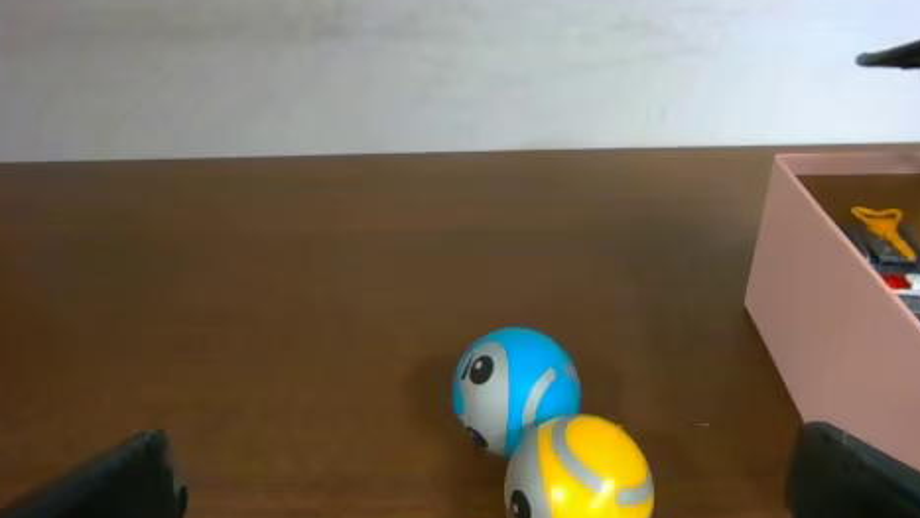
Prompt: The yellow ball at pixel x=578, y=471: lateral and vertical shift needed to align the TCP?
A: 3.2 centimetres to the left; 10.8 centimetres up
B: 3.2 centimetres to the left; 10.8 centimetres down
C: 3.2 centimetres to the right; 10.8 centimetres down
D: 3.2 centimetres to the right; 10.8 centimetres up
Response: C

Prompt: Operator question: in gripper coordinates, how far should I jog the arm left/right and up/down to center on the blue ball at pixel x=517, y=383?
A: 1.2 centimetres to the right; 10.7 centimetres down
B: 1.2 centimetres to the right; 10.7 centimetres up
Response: A

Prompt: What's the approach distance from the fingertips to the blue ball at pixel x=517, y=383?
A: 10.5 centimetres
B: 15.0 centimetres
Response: B

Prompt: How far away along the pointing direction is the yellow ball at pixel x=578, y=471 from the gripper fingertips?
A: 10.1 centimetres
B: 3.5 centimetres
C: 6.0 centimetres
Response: A

